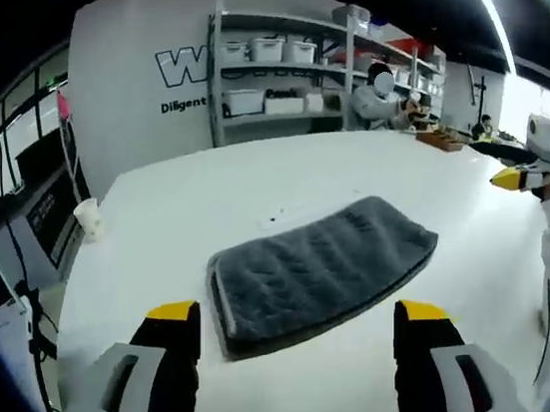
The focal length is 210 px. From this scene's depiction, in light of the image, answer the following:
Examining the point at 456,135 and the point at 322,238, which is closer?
the point at 322,238

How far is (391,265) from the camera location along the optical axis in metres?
0.259

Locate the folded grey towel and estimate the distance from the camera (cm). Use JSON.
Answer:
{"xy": [316, 274], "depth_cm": 25.7}

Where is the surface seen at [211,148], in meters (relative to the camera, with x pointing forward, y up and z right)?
(2.467, 0.710, -0.795)

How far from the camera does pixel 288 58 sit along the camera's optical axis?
1780 millimetres

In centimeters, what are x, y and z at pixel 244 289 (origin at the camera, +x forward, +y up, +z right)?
(24.0, -10.0, -3.9)

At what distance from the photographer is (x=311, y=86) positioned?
8.574ft

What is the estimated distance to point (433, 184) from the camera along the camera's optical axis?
21.28 inches

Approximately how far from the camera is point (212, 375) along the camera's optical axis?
0.559 feet

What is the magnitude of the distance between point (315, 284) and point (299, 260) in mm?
47

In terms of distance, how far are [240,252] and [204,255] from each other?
80 mm

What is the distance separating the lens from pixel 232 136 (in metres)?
2.467

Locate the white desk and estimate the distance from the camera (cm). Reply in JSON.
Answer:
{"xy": [171, 221], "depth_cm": 42.5}

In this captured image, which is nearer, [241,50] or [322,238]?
[322,238]

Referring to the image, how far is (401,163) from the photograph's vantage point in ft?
2.271

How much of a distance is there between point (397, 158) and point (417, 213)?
1.415ft

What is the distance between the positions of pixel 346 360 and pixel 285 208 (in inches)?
12.63

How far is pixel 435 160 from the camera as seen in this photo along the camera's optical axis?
0.764 metres

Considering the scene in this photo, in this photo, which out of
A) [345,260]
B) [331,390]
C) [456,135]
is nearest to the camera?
[331,390]
